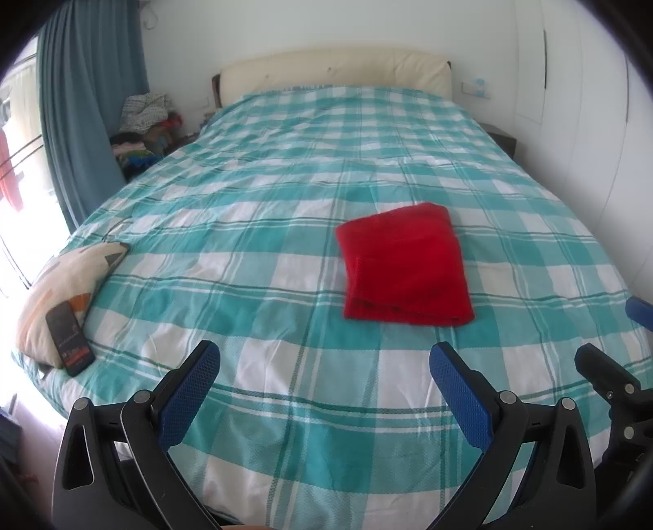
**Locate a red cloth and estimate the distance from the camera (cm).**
(406, 265), 34.3 cm

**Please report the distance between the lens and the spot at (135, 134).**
139.7 cm

